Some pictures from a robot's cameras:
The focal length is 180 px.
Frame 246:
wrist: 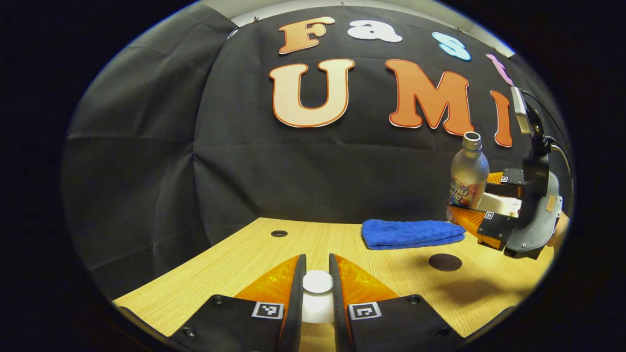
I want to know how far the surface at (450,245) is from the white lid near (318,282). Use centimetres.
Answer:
52.5 centimeters
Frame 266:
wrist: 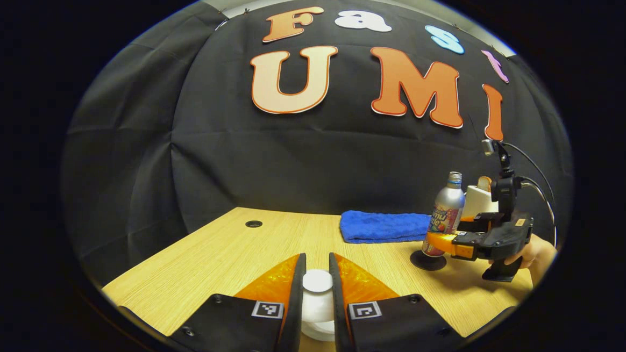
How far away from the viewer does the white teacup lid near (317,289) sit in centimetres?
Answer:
8.7 centimeters
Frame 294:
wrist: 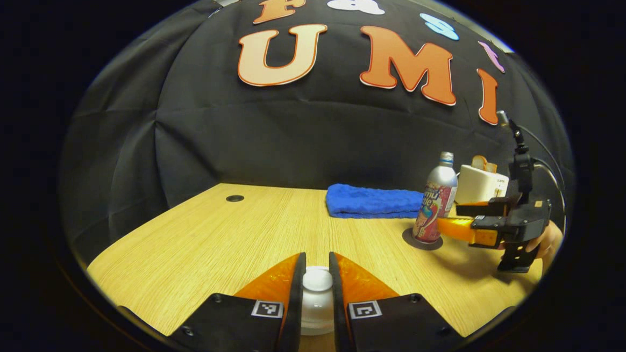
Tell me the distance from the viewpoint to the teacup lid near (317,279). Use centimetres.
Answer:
9.9 centimeters
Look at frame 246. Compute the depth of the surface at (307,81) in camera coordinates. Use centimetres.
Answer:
55.8 centimeters
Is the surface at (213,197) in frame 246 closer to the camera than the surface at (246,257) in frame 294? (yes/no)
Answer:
no
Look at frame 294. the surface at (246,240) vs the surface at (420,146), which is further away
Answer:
the surface at (420,146)
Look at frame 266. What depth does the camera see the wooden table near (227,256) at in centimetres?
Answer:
31.6 centimeters
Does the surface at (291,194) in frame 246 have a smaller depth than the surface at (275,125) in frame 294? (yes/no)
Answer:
no
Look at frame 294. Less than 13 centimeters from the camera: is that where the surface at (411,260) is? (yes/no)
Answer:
no
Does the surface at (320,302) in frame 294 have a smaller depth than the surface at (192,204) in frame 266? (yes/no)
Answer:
yes
